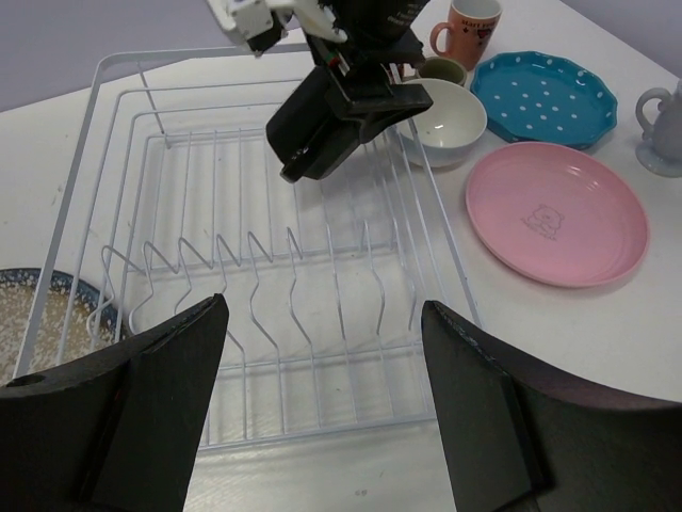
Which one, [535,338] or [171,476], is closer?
[171,476]

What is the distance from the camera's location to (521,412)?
0.07 m

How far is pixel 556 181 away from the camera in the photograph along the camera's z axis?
504 millimetres

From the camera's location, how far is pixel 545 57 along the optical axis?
610 mm

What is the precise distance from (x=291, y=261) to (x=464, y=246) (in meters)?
0.19

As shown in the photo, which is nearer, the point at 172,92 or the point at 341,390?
the point at 341,390

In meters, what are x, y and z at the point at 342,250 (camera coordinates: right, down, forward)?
(0.004, -0.009, 0.453)

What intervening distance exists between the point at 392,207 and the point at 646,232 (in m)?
0.28

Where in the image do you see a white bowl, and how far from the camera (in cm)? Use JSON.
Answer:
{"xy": [442, 122], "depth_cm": 53.0}

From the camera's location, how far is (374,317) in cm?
41.3

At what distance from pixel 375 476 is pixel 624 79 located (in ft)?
2.20

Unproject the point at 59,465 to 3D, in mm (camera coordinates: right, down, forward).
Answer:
(-43, 32, 64)

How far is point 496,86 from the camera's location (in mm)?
590

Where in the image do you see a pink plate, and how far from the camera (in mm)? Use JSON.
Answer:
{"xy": [556, 211], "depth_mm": 483}

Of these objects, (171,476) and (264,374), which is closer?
(171,476)

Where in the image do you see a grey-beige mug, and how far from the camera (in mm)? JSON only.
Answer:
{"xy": [442, 72], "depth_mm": 563}

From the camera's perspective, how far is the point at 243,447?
349mm

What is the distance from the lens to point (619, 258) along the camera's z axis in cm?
44.7

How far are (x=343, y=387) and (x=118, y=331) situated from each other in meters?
0.22

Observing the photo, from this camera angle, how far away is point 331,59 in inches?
10.73

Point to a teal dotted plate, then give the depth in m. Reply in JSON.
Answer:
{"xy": [544, 98], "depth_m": 0.582}
